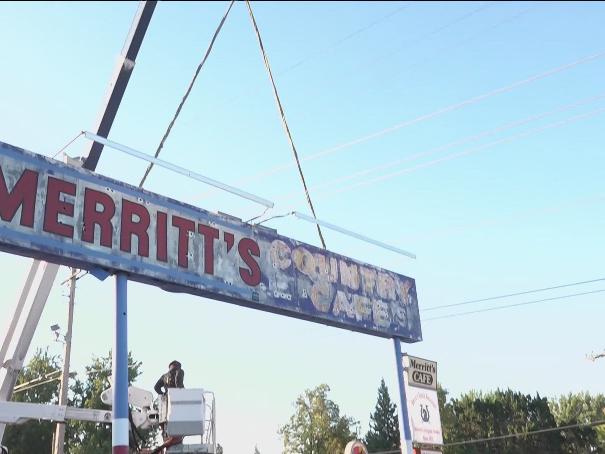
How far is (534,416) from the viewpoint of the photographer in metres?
64.5

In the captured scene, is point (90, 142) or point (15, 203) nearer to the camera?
point (15, 203)

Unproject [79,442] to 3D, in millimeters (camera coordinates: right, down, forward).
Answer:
(-13515, 13072, 39308)

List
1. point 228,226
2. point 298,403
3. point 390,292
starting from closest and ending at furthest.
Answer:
point 228,226
point 390,292
point 298,403

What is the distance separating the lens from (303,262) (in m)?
13.1

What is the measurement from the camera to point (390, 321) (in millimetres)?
14779

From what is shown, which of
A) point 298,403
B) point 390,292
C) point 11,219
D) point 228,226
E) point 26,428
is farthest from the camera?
point 298,403

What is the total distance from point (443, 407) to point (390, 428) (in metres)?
5.56

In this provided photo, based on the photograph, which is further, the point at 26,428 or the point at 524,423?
the point at 524,423

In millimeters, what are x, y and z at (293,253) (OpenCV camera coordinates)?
(-187, 512, 12864)

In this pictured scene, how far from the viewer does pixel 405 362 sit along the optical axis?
581 inches

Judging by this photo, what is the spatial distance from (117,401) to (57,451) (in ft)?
36.9

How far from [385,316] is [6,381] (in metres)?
8.02

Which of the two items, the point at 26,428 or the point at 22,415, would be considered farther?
the point at 26,428

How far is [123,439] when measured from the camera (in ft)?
29.0

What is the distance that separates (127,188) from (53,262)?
1.70m

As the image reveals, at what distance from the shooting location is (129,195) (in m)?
10.2

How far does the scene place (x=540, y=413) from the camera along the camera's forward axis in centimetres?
6419

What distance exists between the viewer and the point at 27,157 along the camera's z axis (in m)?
9.21

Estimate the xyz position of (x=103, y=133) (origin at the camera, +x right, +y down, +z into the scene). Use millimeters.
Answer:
(-3757, -1767, 12270)

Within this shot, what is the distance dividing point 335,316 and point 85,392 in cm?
3505

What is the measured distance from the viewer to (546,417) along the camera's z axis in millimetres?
64289

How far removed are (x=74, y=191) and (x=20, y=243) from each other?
4.15 ft
